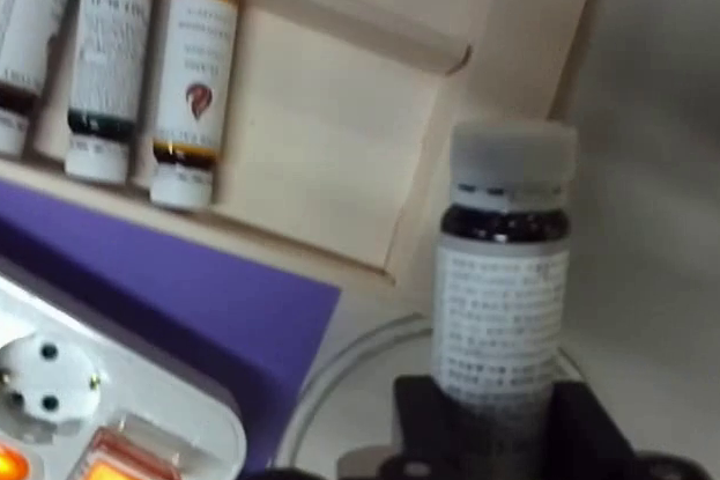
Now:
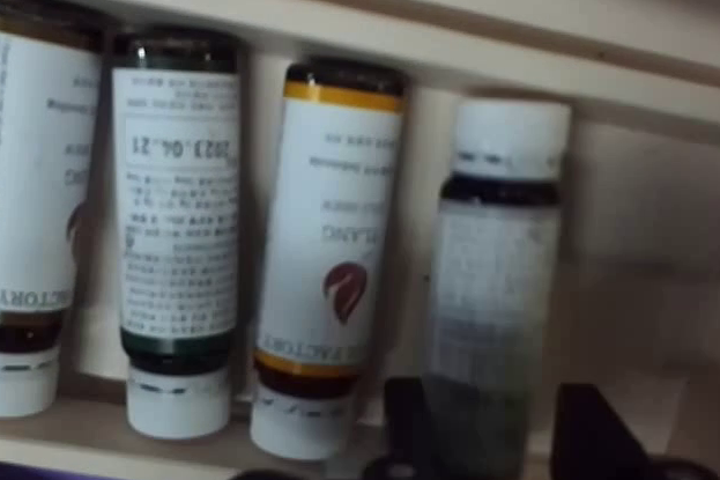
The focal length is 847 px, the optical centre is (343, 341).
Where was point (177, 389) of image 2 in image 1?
[97, 146]
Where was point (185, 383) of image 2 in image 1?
[102, 143]
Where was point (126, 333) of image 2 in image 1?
[71, 111]
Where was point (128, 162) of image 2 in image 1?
[87, 8]
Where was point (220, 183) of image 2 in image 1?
[137, 30]
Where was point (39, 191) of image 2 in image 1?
[35, 17]
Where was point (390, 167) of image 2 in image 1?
[226, 34]
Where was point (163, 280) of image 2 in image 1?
[98, 78]
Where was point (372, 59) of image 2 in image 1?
out of view
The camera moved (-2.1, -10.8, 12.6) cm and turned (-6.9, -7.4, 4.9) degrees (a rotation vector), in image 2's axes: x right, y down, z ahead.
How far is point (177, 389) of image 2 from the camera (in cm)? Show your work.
Match in image 1: (97, 146)
Lens distortion: small
With the camera's turn undone = (97, 146) rotated by (6.9, 7.4, -4.9) degrees = (186, 60)
Disparity in y = 60 - 389 = -329 px
Pixels from centre = 60 - 341 = -281 px
Depth = (focal length * move down - pixels from centre * move ahead) / disparity = (847 * (-10.8) - (-281) * 12.6) / (-329) = (-9147.6 - (-3540.6)) / (-329) = -5607 / (-329) = 17.0 cm
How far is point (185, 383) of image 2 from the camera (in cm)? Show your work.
Match in image 1: (102, 143)
Lens distortion: small
With the camera's turn undone = (102, 143) rotated by (6.9, 7.4, -4.9) degrees = (190, 57)
Disparity in y = 57 - 383 = -326 px
Pixels from centre = 57 - 341 = -284 px
Depth = (focal length * move down - pixels from centre * move ahead) / disparity = (847 * (-10.8) - (-284) * 12.6) / (-326) = (-9147.6 - (-3578.4)) / (-326) = -5569.2 / (-326) = 17.1 cm
